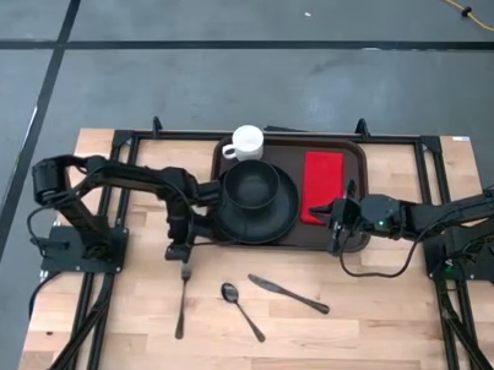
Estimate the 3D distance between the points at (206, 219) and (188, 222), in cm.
5.3
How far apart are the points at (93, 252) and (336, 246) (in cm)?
57.6
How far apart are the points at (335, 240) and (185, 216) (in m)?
0.353
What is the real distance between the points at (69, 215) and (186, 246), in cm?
25.7
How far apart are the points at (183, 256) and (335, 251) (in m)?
0.346
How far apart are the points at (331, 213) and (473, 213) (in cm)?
27.3
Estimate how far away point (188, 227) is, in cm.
94.4
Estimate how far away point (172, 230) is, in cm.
95.0
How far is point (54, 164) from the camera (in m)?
0.703
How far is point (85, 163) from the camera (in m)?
0.726
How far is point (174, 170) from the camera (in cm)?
84.9
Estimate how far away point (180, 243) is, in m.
0.921
